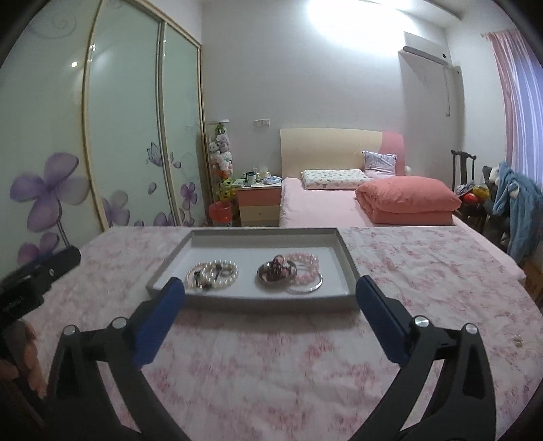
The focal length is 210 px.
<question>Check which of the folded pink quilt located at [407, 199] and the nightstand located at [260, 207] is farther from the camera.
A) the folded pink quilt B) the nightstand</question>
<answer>B</answer>
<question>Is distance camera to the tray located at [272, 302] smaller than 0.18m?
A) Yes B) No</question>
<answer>B</answer>
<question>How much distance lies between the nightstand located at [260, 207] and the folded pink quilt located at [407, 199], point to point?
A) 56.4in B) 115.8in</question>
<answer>A</answer>
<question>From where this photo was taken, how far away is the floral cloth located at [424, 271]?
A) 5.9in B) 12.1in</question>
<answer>B</answer>
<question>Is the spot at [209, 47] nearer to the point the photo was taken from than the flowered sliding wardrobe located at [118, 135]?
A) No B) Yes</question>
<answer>A</answer>
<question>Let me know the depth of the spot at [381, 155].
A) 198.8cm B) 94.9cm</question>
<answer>A</answer>
